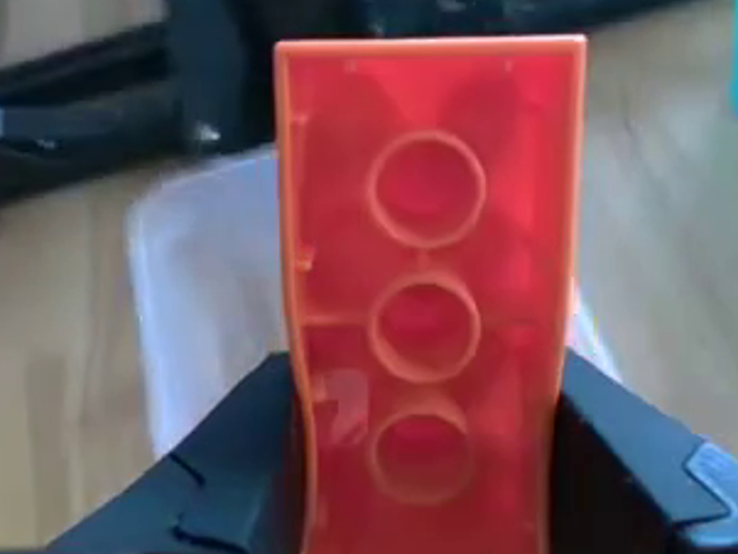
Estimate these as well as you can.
Now find how far the red block seen at (430,226) is from point (121,346). In meters, please. Return JSON. Answer: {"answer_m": 0.259}
Estimate how far from the lens the red block seen at (430,226) is. In meters, please. Return JSON. Answer: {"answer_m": 0.084}
Compute the depth of point (658,498) in camera coordinates. In meters, please. Return JSON. Answer: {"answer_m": 0.067}
What depth would a depth sensor at the camera report for point (643,420) in meters? Return JSON. Answer: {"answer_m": 0.084}
depth from camera for point (292,511)
In meters, please. Return JSON. Answer: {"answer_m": 0.080}
closest to cam between point (121,346) and point (197,503)? Return JSON. Answer: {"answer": "point (197,503)"}
